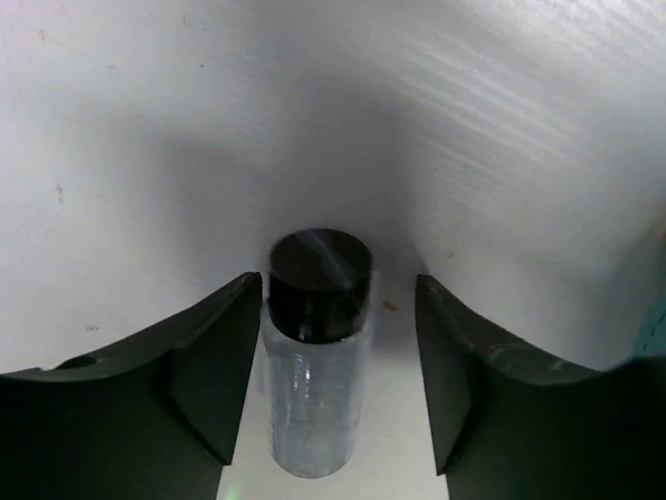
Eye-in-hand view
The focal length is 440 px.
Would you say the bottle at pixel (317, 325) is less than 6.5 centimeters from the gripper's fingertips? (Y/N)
Y

